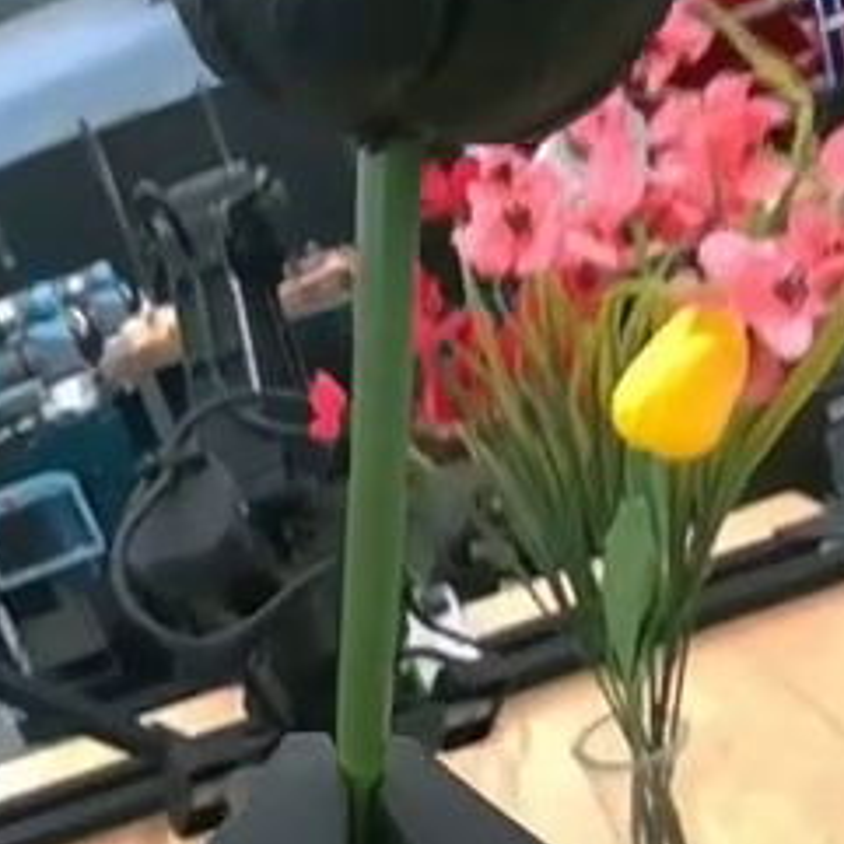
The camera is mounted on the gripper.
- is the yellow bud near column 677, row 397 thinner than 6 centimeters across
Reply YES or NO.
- YES
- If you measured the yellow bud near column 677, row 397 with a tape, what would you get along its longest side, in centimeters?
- 4.5 centimeters or so.
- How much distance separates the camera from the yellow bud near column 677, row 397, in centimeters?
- Estimated at 32.6 centimeters.
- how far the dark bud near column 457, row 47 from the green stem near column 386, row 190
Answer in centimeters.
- They're about 1.2 centimeters apart.
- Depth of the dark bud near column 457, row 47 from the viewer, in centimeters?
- 8.0 centimeters from the camera.
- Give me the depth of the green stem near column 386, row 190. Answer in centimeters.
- I'd say 8.8 centimeters.
